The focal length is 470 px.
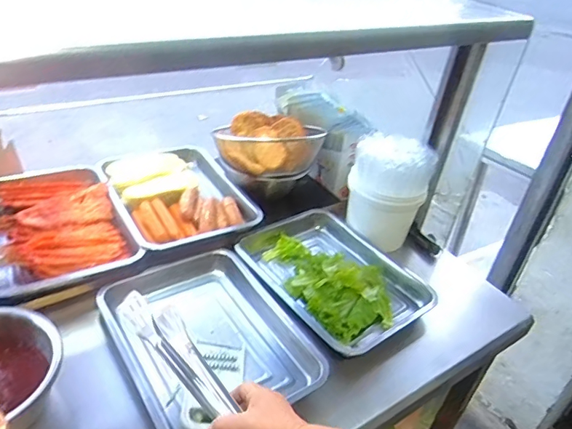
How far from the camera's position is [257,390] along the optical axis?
532 mm

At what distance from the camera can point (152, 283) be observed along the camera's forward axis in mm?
836

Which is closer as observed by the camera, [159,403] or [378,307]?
[159,403]

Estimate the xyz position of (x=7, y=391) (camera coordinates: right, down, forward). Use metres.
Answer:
(-0.364, 0.232, 0.611)

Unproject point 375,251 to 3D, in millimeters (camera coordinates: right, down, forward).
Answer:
(186, 76, 970)

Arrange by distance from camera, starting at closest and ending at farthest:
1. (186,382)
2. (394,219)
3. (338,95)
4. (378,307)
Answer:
(186,382) < (378,307) < (394,219) < (338,95)

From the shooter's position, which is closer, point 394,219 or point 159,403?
point 159,403

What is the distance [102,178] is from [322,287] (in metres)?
0.53

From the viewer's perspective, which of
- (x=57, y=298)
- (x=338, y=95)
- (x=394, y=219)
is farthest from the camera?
(x=338, y=95)

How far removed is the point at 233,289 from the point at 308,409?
10.26 inches

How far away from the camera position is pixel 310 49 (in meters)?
0.84

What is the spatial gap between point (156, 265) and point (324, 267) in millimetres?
318

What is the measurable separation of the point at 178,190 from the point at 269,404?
570mm

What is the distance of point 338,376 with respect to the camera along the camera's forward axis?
0.75 meters

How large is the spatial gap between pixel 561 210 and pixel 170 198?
1.08m

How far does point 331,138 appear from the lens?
1091 mm

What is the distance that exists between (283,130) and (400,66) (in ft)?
0.95

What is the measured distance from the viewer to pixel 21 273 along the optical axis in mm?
804

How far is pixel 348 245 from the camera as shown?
1.02 meters

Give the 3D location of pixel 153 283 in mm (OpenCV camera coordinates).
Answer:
(-236, 124, 837)

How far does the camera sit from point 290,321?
787 mm

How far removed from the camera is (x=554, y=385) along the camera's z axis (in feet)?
4.86

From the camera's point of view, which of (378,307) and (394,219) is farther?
(394,219)
